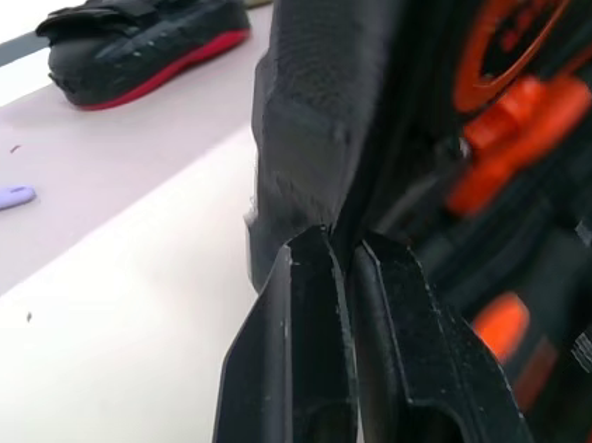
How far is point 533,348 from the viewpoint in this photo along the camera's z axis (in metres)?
0.15

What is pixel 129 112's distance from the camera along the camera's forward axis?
437 mm

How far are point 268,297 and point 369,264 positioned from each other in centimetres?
1.6

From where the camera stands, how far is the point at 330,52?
0.09 metres

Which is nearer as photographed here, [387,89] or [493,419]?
[493,419]

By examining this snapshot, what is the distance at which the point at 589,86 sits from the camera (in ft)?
0.59

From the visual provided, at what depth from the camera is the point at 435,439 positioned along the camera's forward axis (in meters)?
0.06

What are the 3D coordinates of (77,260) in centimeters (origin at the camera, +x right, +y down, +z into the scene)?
(-10.4, 1.8, 26.2)

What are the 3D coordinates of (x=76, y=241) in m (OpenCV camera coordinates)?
(-0.112, 0.010, 0.282)

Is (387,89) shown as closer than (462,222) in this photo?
Yes

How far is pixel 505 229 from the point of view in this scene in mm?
174

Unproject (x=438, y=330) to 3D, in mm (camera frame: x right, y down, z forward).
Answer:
(18, 13, 69)

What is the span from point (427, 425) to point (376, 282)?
2.1 cm

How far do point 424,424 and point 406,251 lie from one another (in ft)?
0.09

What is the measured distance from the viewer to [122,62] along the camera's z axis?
1.462ft

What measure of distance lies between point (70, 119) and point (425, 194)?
40.1 cm

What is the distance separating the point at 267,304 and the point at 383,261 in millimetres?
18

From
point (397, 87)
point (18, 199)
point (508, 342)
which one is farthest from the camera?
point (18, 199)

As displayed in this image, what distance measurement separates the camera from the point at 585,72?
0.17 m

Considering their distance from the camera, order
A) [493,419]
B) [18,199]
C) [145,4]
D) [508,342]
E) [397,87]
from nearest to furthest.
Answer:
[493,419] → [397,87] → [508,342] → [18,199] → [145,4]

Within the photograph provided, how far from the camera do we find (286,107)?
98 mm

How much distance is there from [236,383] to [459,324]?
29mm

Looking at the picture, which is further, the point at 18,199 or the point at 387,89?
the point at 18,199
